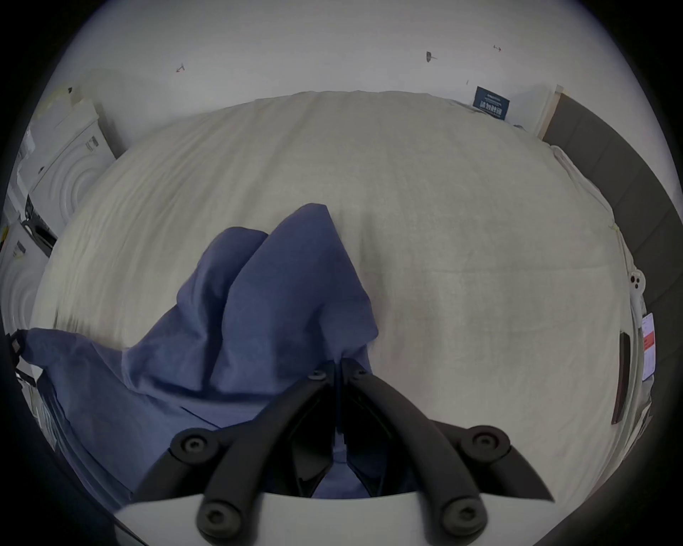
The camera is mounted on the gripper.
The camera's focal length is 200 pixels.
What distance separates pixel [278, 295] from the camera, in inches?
4.7 inches
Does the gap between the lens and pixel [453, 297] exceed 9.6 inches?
no
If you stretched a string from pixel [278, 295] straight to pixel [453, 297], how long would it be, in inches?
4.8 inches
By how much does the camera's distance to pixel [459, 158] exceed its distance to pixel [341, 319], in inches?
4.3 inches
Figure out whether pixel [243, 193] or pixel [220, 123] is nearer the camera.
pixel [243, 193]
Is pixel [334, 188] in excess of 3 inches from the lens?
yes
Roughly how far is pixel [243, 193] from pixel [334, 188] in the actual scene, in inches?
3.8 inches
